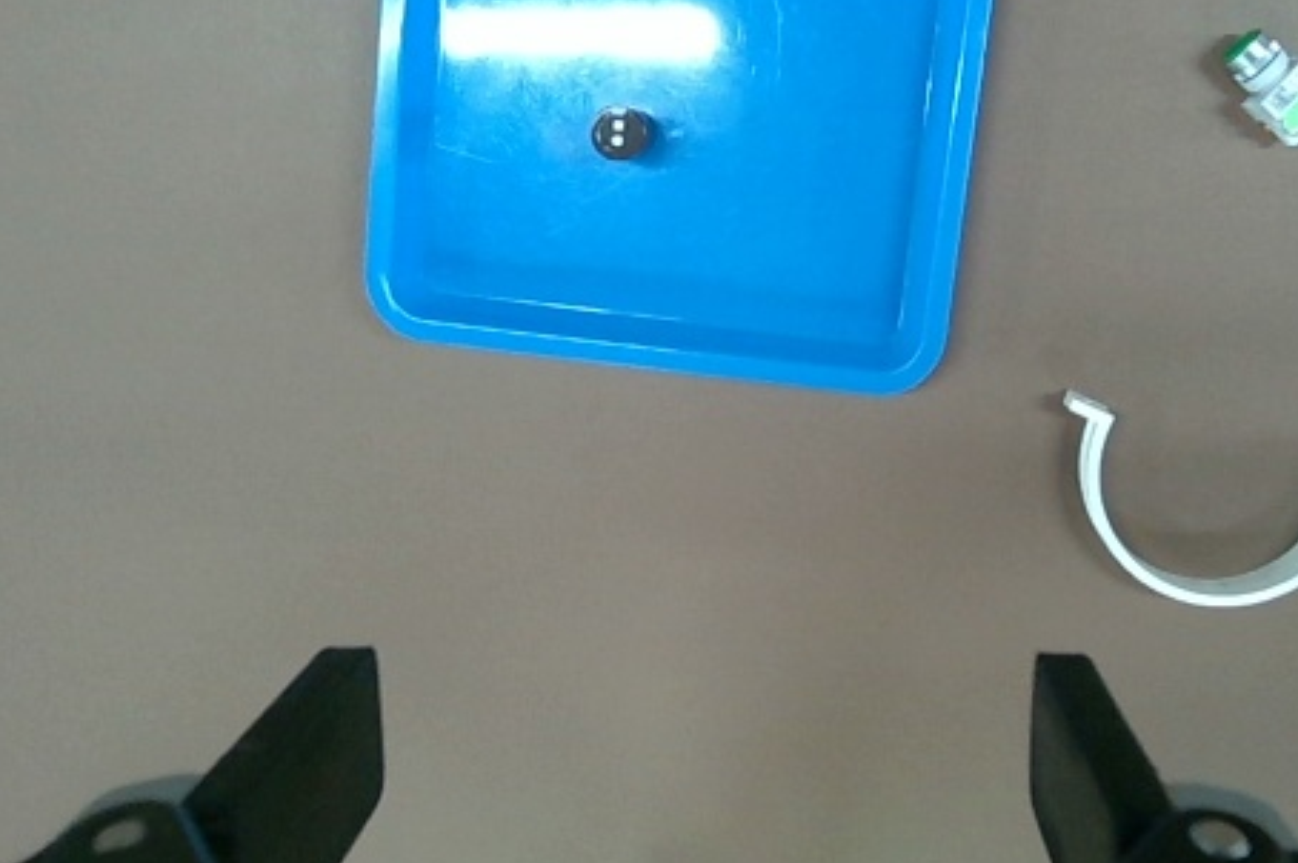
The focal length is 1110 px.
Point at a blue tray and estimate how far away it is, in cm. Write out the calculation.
Position in the image: (781, 55)
Opposite edges: (378, 97), (966, 161)
Span in pixels = sqrt((966 - 378)^2 + (161 - 97)^2) = 591 px
Physical span: about 32.9 cm
Depth = focal length * physical span / span in pixels = 1110 * 32.9 / 591 = 61.8 cm
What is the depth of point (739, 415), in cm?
66.3
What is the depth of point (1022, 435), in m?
0.659
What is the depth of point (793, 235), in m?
0.648
